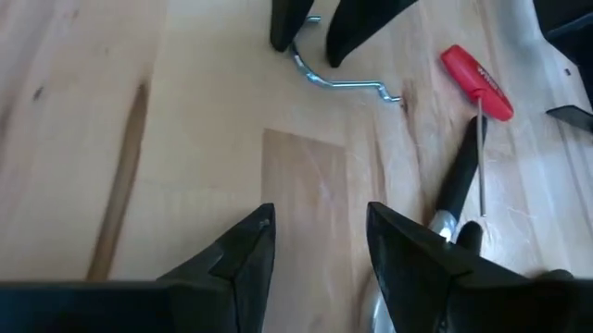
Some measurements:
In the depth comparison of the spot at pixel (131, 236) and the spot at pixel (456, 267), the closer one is the spot at pixel (456, 267).
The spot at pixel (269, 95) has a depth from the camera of 129 millimetres.
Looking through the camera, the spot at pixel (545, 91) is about 322 millimetres away.
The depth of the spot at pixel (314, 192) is 127 millimetres.
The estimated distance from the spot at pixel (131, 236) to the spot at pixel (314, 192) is 70 millimetres.
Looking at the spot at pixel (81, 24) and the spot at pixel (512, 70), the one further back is the spot at pixel (512, 70).
